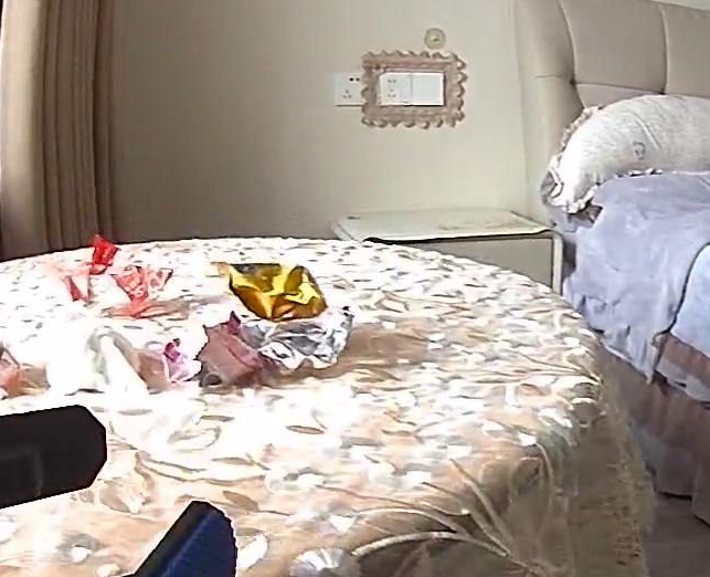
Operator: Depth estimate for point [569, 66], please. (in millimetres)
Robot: 1627 millimetres
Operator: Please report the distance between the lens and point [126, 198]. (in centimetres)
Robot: 165.0 centimetres
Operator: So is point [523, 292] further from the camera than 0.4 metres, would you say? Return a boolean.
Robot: true
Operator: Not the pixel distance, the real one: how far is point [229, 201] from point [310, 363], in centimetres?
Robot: 138.1 centimetres
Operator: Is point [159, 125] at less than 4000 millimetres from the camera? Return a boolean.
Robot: true
